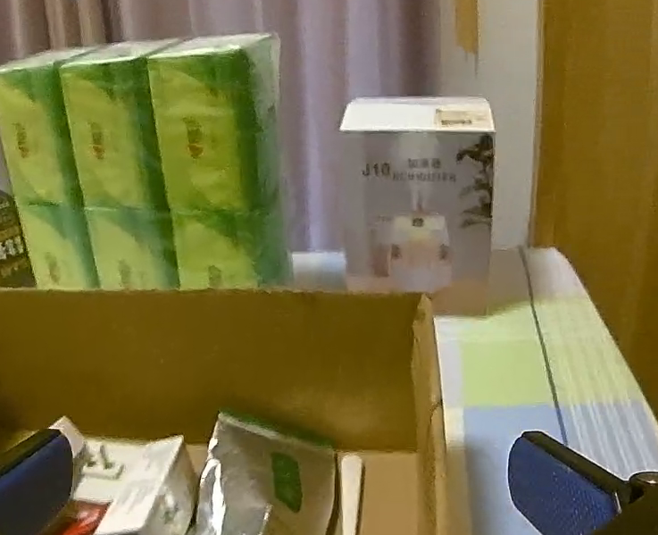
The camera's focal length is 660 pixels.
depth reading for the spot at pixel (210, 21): 1487 millimeters
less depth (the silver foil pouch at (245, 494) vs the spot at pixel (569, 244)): the silver foil pouch at (245, 494)
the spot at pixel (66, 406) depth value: 454 millimeters
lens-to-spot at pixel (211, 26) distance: 1489 millimeters
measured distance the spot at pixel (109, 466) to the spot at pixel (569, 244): 608 millimeters
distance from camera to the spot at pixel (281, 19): 1511 millimeters
